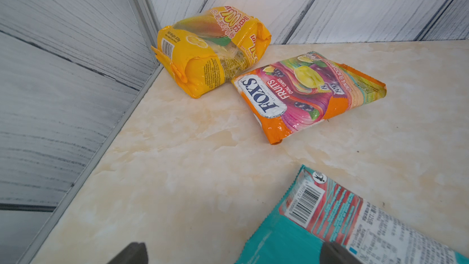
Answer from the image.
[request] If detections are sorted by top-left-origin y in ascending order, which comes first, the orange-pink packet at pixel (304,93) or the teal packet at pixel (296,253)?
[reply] the orange-pink packet
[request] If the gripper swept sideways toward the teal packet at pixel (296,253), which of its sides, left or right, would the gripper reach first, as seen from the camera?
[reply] left
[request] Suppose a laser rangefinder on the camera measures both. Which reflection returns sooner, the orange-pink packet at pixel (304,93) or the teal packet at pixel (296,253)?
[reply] the teal packet
